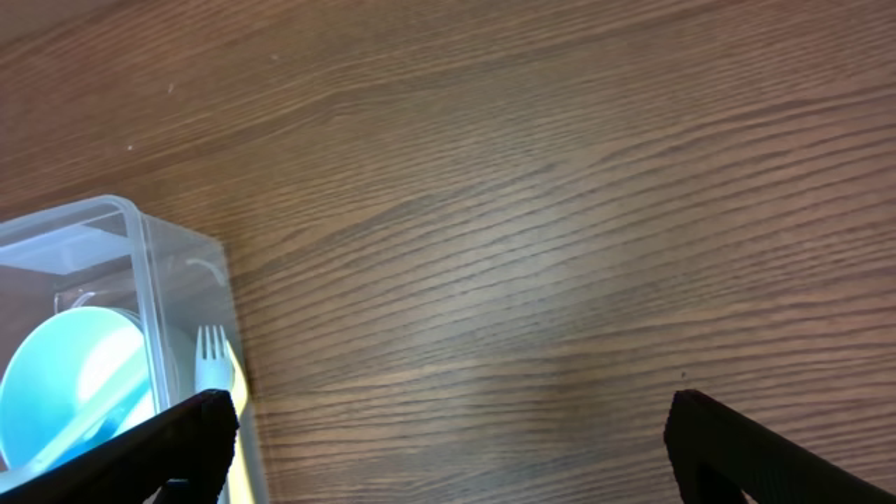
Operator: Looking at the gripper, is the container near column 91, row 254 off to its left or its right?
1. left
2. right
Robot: 1
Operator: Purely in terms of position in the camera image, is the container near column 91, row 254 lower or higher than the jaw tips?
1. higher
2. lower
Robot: 1
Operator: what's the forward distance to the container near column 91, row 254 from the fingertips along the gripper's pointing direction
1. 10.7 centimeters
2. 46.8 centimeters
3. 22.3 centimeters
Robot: 3
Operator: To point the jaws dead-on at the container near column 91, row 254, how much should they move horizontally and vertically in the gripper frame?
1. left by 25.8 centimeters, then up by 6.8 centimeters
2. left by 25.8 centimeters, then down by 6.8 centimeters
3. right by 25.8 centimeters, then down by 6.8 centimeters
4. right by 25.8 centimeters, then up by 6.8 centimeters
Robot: 2
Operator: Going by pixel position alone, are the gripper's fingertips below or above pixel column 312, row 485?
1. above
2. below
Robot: 1
